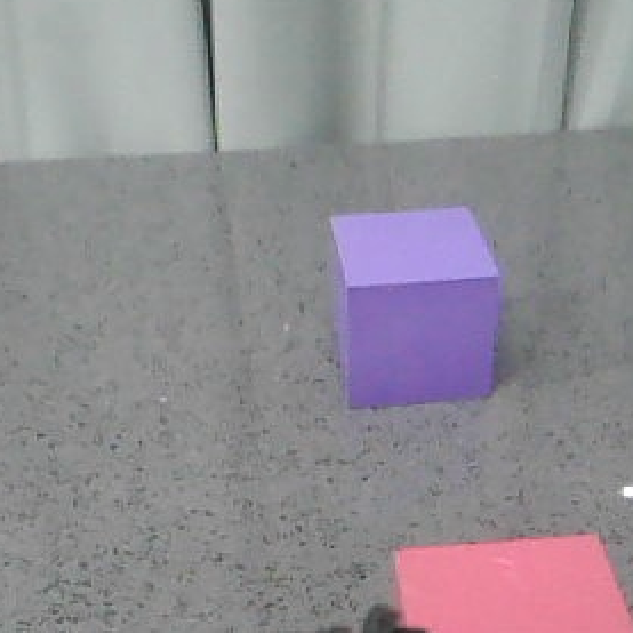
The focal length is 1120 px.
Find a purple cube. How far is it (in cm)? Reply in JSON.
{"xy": [414, 273], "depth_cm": 44.0}
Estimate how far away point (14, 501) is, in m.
0.430
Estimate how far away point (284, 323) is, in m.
0.524
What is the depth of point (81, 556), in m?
0.406
